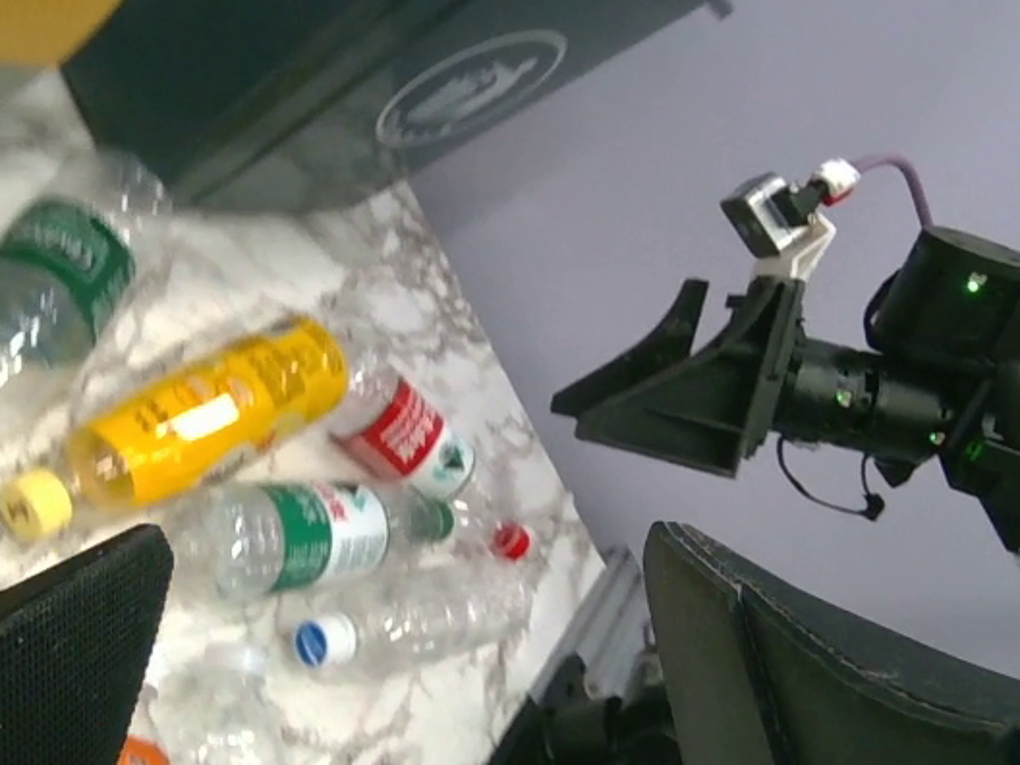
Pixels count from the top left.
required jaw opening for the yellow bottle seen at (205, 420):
5.5 cm
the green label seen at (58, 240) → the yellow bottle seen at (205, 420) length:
11.0 cm
